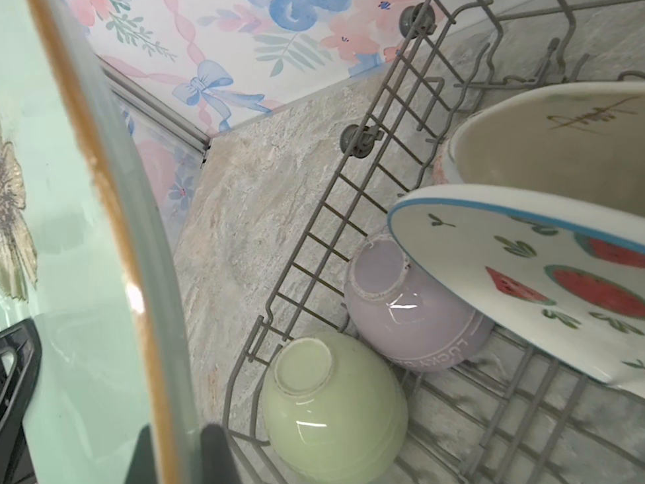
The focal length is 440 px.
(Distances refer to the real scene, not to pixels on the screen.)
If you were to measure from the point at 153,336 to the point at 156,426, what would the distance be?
11mm

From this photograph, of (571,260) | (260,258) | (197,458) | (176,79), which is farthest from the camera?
(176,79)

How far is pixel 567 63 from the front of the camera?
445 mm

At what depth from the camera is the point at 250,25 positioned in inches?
23.30

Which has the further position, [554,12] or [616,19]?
[554,12]

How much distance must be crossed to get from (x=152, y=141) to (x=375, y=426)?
64.2 cm

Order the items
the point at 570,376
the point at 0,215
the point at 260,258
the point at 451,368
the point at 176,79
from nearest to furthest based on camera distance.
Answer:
the point at 0,215 → the point at 570,376 → the point at 451,368 → the point at 260,258 → the point at 176,79

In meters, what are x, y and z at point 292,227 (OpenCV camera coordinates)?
(-0.043, -0.018, 0.581)

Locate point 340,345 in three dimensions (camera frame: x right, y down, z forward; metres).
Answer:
(0.009, 0.075, 0.380)

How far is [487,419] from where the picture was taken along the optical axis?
0.374 m

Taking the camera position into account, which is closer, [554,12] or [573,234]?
[573,234]

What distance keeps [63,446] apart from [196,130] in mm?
757

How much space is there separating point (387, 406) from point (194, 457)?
31.1 centimetres

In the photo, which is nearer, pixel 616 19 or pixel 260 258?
pixel 616 19

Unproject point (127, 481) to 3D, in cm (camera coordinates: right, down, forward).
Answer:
(-2.7, 3.2, 6.0)

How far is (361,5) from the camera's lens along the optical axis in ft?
1.790

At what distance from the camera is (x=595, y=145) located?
0.255m

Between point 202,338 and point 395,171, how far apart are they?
1.048ft

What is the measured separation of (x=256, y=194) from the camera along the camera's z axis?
2.168ft

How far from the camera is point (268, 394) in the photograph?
37.9cm

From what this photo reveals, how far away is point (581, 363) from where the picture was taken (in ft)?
1.131

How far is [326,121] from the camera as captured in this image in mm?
620

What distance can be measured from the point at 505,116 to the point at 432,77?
0.303m
